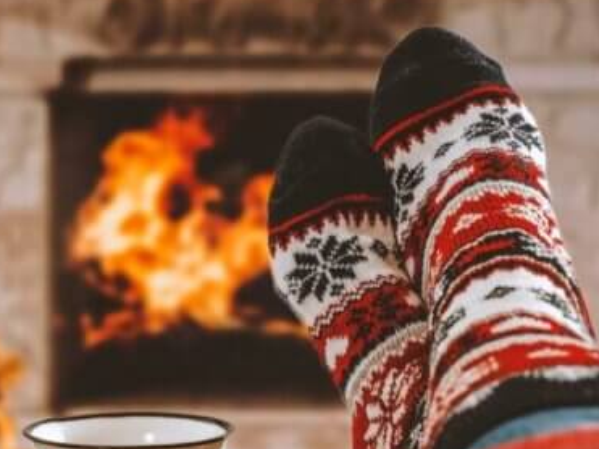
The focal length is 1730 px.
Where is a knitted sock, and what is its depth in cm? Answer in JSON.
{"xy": [485, 251], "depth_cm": 82.2}
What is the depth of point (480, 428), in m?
0.662
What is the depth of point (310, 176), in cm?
102.1
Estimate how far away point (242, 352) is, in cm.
204.9
